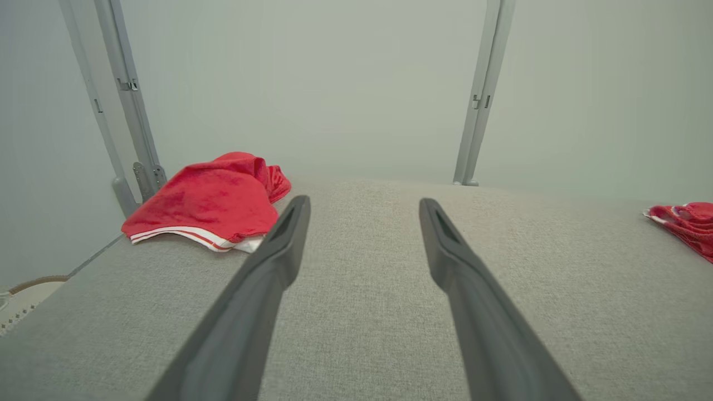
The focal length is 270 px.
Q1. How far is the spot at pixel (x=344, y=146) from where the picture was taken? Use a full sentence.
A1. The spot at pixel (x=344, y=146) is at a depth of 32 in.

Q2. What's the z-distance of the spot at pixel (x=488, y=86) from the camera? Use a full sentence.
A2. The spot at pixel (x=488, y=86) appears at a camera distance of 29 in.

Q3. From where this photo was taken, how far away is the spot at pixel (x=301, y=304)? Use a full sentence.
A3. The distance from the camera to the spot at pixel (x=301, y=304) is 10 in.

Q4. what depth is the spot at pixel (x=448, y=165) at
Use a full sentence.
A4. In this image, the depth of the spot at pixel (x=448, y=165) is roughly 32 in.

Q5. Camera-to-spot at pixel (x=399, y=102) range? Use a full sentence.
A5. The z-distance from the camera to the spot at pixel (x=399, y=102) is 29 in.

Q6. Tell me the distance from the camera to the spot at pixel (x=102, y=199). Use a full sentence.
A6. The distance from the camera to the spot at pixel (x=102, y=199) is 27 in.

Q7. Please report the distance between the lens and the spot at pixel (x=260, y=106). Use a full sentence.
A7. The spot at pixel (x=260, y=106) lies at roughly 30 in from the camera.

